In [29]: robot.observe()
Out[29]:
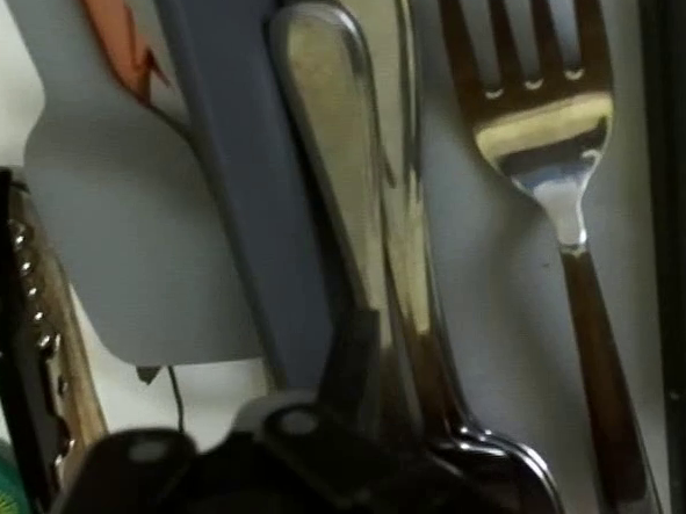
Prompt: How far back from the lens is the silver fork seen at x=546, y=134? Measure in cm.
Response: 22.1 cm

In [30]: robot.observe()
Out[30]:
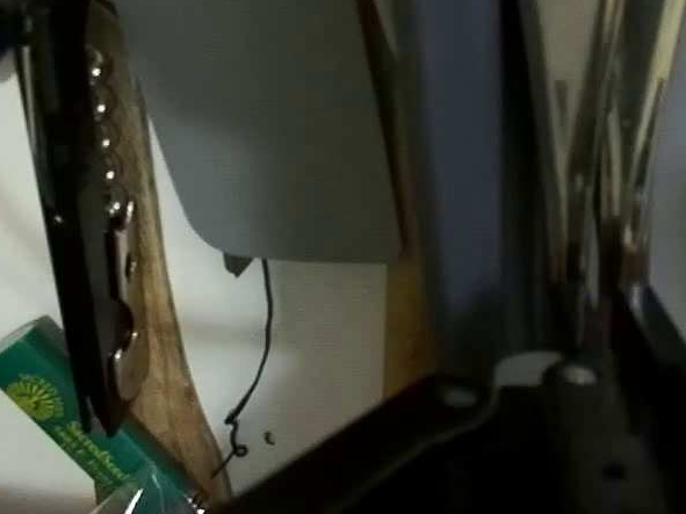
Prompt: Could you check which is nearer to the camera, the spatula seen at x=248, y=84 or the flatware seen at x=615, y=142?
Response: the flatware

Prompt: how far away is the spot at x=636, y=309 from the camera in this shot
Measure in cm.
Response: 15.0 cm

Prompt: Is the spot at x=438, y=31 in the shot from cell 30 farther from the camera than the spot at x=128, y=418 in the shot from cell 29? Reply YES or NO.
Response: NO

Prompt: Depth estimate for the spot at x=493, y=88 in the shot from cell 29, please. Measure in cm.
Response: 21.9 cm

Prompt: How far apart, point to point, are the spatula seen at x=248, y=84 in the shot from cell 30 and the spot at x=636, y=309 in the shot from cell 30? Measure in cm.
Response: 9.7 cm

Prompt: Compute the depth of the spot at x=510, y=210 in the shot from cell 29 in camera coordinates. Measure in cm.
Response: 23.8 cm

